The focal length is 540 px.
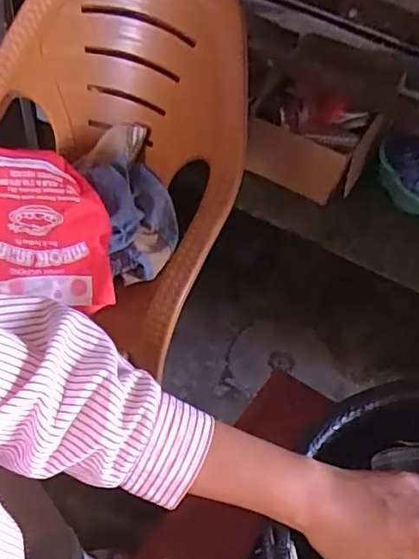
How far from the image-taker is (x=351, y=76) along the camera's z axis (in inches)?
50.15

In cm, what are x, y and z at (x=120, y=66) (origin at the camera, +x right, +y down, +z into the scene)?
(-18.7, -40.4, 117.8)

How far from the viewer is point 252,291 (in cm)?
145.4

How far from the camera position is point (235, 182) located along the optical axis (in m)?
1.143

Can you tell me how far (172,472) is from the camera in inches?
13.02

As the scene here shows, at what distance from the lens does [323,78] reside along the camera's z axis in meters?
1.287

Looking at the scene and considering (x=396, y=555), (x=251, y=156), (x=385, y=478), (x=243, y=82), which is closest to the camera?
(x=396, y=555)

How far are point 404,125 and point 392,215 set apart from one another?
0.621 feet

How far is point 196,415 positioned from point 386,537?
0.139m

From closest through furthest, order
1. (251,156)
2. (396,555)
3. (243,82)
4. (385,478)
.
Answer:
(396,555), (385,478), (243,82), (251,156)

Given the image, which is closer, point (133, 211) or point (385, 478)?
point (385, 478)

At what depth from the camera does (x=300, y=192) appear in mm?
1381

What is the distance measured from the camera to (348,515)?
13.04 inches

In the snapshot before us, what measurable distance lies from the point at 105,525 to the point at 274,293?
0.723 metres

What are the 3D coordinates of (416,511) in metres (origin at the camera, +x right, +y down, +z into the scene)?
(0.131, 0.148, 0.338)

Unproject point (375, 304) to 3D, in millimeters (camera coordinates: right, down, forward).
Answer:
(396, 77, 1404)

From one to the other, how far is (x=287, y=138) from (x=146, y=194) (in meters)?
0.339

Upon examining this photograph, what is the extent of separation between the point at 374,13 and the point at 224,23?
0.851ft

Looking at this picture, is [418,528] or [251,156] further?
[251,156]

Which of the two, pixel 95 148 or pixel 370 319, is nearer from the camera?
pixel 95 148

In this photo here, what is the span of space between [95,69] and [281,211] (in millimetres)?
525

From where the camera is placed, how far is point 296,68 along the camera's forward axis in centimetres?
127.9

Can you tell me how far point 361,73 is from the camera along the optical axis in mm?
1268
